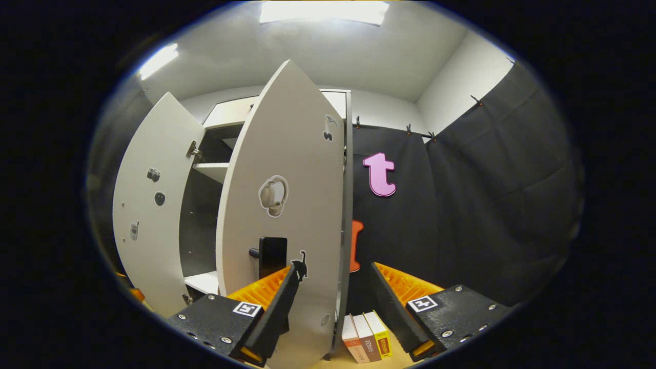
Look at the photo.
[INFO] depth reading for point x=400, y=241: 30 inches
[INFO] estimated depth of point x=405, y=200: 33 inches
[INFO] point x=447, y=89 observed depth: 43 inches
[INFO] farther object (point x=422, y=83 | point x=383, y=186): point x=422, y=83
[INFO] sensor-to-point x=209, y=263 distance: 19 inches
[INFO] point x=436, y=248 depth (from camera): 28 inches
